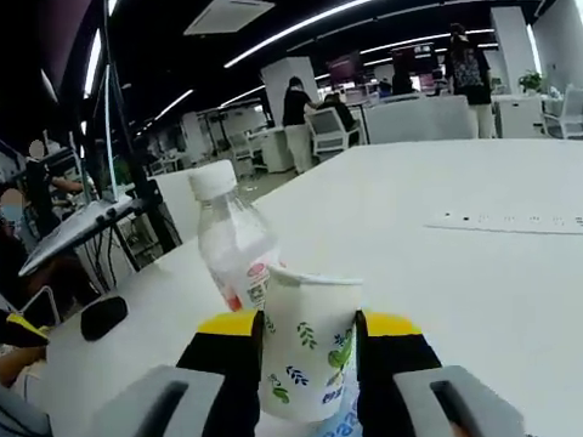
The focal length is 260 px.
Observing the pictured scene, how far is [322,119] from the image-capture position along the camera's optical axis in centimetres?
278.3

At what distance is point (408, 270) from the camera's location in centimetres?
27.2

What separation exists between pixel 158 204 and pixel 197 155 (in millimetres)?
4760

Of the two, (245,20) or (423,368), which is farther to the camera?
(245,20)

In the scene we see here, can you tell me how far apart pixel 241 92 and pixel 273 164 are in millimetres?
2075

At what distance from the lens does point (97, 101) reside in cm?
42.3

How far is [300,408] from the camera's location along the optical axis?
0.105 m

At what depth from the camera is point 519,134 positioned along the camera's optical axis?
178.2 centimetres

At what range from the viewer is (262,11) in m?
2.476

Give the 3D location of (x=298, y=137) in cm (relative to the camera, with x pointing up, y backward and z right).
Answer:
(110.0, -336.8, 8.6)

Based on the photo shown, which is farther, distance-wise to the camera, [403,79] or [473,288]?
[403,79]

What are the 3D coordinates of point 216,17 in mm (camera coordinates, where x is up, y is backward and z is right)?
(2410, -2299, -963)

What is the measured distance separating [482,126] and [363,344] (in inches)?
108.27

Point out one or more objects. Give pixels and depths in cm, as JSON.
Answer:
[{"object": "white paper cup", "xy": [307, 344], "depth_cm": 10.3}, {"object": "flat white panel", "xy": [516, 223], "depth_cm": 25.6}, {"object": "bottle", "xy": [230, 247], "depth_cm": 16.8}]

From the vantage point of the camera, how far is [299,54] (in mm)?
4722

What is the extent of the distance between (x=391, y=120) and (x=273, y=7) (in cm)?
316.8

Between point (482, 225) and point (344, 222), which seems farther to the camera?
point (344, 222)

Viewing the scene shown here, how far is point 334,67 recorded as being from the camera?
3.017 meters
